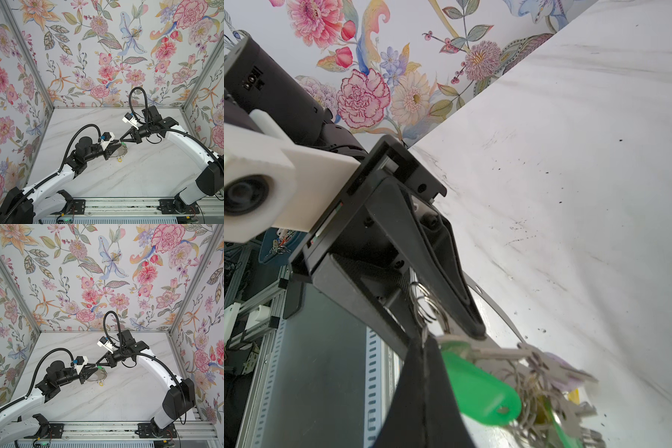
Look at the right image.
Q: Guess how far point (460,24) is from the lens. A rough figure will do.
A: That's 542 millimeters.
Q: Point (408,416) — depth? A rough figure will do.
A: Around 63 millimeters.
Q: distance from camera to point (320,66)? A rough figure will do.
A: The depth is 540 millimeters.
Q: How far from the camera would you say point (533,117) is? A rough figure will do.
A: I'd estimate 483 millimeters.
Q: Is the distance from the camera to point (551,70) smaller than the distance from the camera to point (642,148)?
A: nope
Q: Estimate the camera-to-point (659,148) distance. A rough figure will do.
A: Around 348 millimeters.
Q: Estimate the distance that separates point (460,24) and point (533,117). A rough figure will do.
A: 268 millimeters
